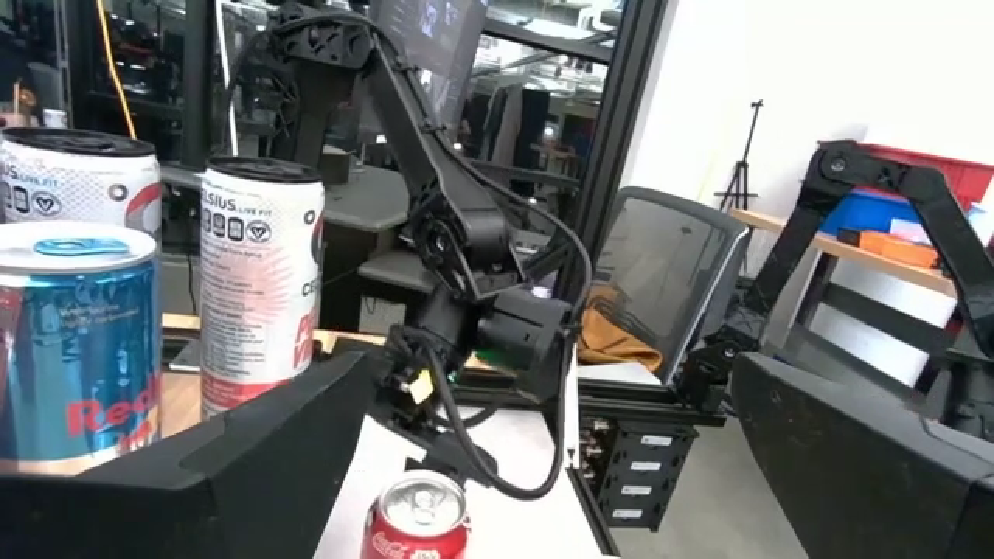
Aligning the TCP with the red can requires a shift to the left.
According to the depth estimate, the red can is 21.8 centimeters from the camera.
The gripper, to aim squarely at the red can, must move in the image down.
